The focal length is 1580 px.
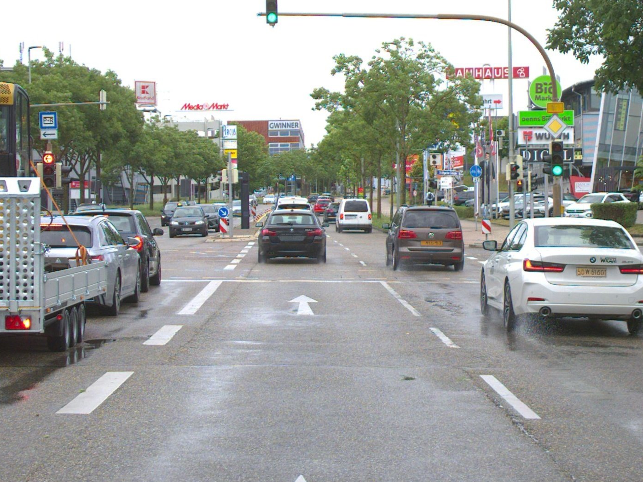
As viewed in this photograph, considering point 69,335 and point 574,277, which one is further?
point 574,277

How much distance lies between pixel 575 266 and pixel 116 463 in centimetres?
1001

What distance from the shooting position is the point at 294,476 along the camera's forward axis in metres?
9.05

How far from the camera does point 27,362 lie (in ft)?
49.5

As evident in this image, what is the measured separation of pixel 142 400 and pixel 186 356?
12.6ft

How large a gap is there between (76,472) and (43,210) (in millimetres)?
5995

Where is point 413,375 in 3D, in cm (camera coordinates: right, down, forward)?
(84, 123, 1454)

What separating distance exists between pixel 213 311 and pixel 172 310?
616 millimetres

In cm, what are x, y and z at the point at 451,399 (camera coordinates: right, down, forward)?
(106, 128, 1288)

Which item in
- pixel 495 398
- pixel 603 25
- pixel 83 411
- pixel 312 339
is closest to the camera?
pixel 83 411

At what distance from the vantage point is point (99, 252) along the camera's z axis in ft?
64.2

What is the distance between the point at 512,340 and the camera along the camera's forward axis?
18473 millimetres

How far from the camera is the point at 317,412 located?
39.4 ft

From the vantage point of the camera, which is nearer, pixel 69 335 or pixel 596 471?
pixel 596 471

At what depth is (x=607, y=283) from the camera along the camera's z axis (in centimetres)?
1858

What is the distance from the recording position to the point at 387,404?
1231 cm

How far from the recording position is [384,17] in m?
36.7

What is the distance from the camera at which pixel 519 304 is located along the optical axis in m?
20.1

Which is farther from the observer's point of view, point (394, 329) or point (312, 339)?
point (394, 329)

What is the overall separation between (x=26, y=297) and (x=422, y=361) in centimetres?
403

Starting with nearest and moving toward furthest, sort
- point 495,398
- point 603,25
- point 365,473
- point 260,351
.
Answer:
point 365,473, point 495,398, point 260,351, point 603,25

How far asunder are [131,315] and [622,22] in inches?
347

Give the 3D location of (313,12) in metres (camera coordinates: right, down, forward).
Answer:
(-0.19, -5.28, 36.58)
